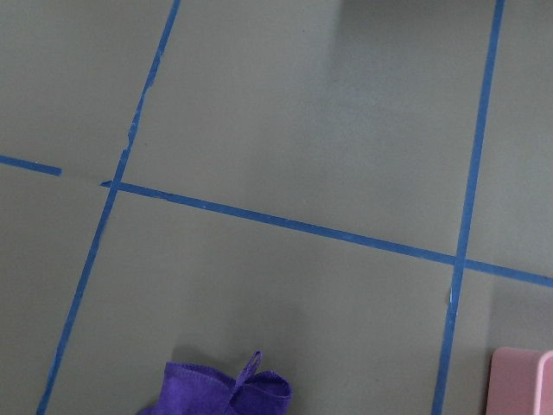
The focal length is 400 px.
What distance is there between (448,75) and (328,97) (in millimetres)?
143

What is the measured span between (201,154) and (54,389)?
12.03 inches

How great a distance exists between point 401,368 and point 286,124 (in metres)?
0.30

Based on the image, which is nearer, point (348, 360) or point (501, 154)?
point (348, 360)

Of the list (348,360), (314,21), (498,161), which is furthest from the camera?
(314,21)

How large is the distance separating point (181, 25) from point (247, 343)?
0.40 metres

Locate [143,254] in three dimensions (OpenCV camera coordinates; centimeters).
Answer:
(-15.3, 5.5, 45.6)

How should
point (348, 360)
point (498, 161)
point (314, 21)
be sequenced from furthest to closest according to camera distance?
point (314, 21) → point (498, 161) → point (348, 360)

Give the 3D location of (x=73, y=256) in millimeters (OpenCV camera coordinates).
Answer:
(-235, 58, 461)

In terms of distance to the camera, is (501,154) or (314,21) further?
(314,21)

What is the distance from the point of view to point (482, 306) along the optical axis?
418 mm

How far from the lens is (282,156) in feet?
1.53

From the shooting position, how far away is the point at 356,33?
1.614 feet

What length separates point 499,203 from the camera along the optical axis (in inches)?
17.26

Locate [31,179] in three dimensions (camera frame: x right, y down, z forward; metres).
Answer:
(-0.299, -0.033, 0.485)

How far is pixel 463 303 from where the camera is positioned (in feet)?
1.38

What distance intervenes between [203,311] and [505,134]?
39.4 cm

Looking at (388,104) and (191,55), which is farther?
(191,55)

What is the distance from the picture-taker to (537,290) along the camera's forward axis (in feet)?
1.37

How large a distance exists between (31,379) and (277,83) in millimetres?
437

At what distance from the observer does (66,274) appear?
458 millimetres

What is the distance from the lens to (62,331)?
17.51 inches

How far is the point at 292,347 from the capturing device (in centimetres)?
42.5
